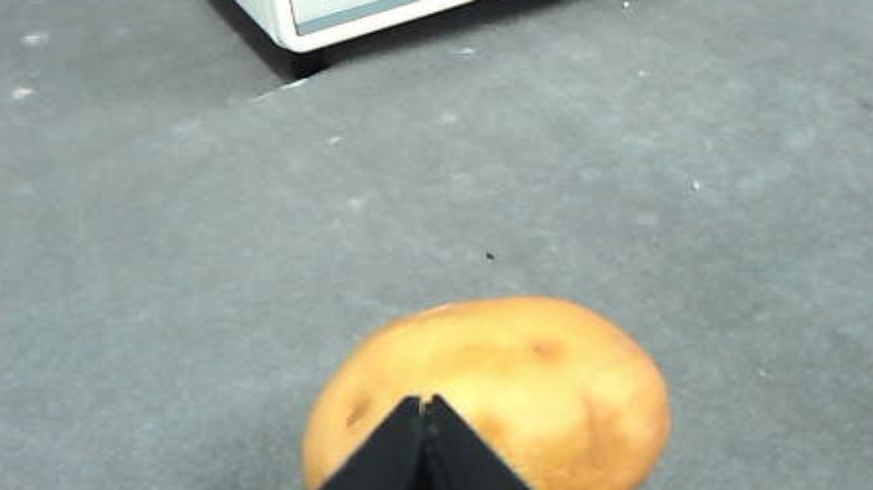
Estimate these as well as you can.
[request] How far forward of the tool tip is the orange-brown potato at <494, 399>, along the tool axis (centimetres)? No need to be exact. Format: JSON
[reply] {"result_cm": 6}
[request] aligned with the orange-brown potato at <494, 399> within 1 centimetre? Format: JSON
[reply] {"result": false}
